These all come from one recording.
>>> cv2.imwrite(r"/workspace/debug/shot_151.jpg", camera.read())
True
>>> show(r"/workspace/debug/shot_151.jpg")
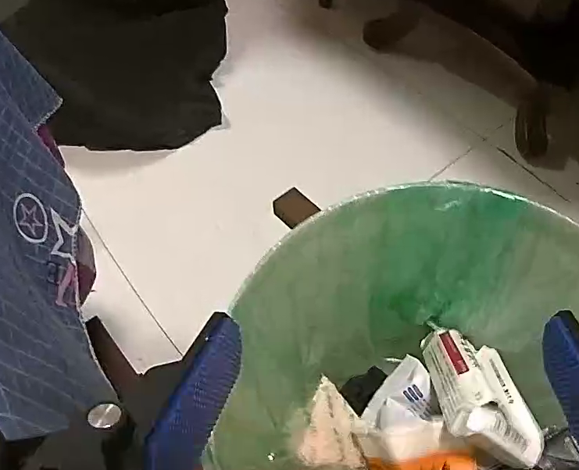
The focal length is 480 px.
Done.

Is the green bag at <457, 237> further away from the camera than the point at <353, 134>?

No.

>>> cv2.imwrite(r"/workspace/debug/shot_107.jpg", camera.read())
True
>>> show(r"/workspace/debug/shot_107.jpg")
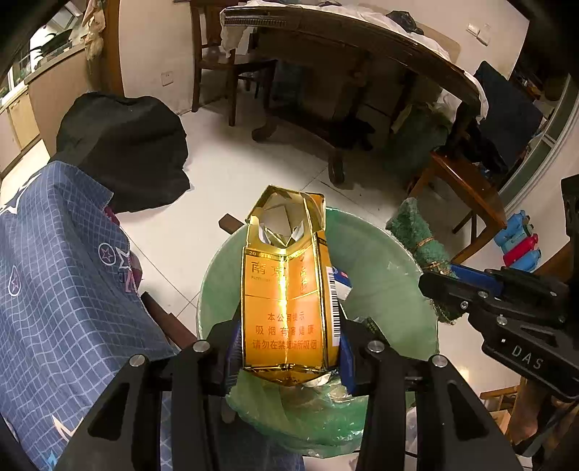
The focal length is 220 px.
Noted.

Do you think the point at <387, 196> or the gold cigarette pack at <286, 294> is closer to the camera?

The gold cigarette pack at <286, 294>.

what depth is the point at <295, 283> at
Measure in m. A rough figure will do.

Roughly 0.10 metres.

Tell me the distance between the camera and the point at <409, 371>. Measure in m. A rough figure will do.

Roughly 0.06 metres.

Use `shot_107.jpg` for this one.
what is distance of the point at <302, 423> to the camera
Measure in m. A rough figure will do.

Roughly 0.14 metres.

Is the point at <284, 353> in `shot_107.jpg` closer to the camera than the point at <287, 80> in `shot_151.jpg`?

Yes.

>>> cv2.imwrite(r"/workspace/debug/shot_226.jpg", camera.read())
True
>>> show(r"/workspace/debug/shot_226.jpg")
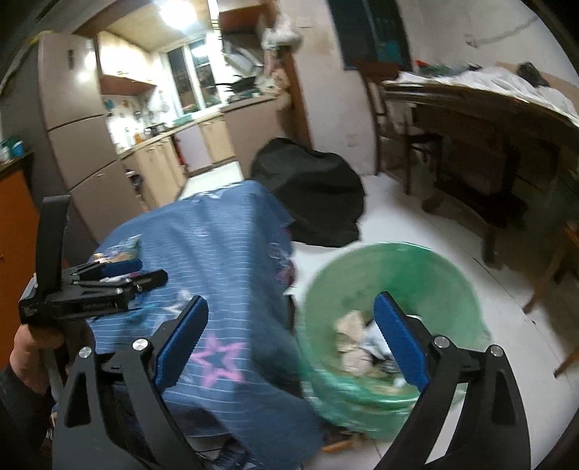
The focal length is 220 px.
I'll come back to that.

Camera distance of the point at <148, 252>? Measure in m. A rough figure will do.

Roughly 0.41 metres.

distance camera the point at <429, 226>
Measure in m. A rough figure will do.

Roughly 1.03 metres.

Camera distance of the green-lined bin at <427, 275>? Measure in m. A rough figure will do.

Roughly 0.30 metres.

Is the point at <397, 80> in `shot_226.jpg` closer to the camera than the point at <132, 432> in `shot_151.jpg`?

No.

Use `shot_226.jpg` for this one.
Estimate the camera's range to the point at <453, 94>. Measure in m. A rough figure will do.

Roughly 0.40 metres.

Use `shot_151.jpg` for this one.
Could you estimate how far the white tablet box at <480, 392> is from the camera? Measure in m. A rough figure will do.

Roughly 0.23 metres.

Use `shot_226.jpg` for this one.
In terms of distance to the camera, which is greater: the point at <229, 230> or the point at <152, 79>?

The point at <152, 79>.

